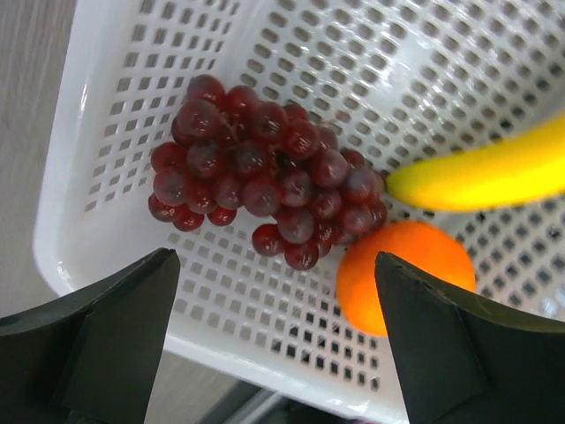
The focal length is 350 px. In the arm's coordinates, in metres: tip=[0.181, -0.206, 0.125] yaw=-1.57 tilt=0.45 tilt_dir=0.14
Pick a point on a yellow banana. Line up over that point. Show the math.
Yellow banana: pixel (516, 171)
Where the gripper would land: (281, 214)
Gap right in the image ≈ 0.119 m
Gap up in the image ≈ 0.026 m
Image right, in the arm's axes = (cos(yaw), sin(yaw)) = (cos(-1.57), sin(-1.57)) = (0.001, -1.000)
Image up, in the arm's axes = (-sin(yaw), cos(yaw)) = (1.000, 0.001)
Move = gap right * image right + gap up * image up = 0.119 * (0.001, -1.000) + 0.026 * (1.000, 0.001) = (0.026, -0.119) m
New position = tip + move = (0.181, -0.206) + (0.026, -0.119) = (0.207, -0.325) m
Distance to move = sqrt(0.026^2 + (-0.119)^2) = 0.122 m
Already lined up (within 0.02 m)? 0.122 >= 0.02, so no
